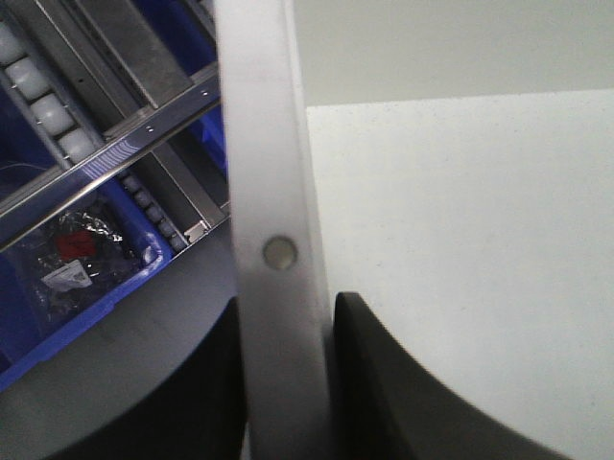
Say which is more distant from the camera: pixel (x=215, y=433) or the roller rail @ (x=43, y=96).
roller rail @ (x=43, y=96)
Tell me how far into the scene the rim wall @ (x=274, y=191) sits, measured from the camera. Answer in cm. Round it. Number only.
9
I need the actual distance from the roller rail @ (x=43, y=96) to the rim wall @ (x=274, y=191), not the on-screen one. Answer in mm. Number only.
385
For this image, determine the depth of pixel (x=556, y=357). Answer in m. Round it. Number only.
0.30
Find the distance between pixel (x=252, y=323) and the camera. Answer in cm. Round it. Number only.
9
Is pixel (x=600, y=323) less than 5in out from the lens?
No.
